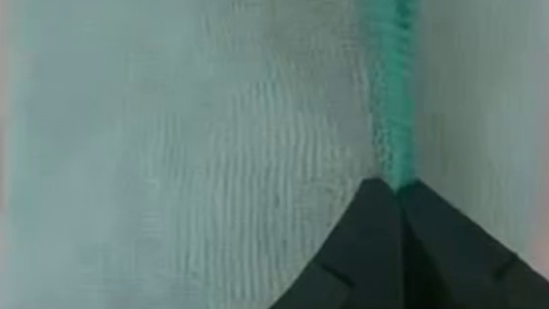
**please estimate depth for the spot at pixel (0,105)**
191 millimeters

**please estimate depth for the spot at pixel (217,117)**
178 millimeters

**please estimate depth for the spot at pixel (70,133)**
188 millimeters

